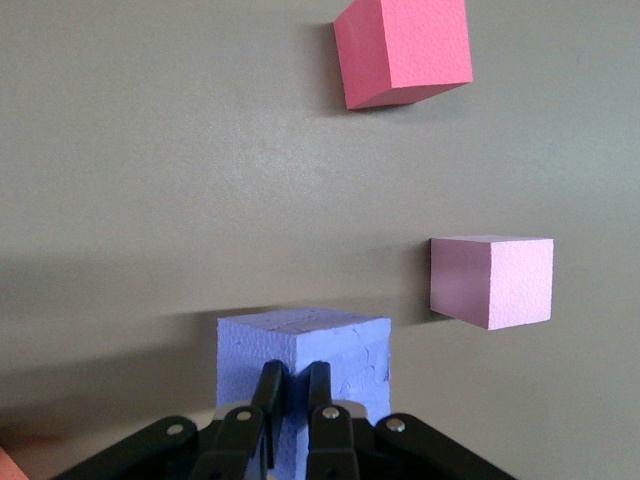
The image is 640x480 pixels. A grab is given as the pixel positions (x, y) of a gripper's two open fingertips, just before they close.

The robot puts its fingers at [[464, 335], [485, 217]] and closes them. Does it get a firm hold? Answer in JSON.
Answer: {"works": true}

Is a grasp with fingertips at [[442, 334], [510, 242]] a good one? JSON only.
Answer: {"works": false, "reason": "finger_hits_object"}

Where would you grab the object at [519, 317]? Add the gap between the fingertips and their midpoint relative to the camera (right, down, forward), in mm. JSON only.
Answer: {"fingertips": [[457, 326], [521, 233]], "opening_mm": 90, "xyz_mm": [127, 28, 291]}

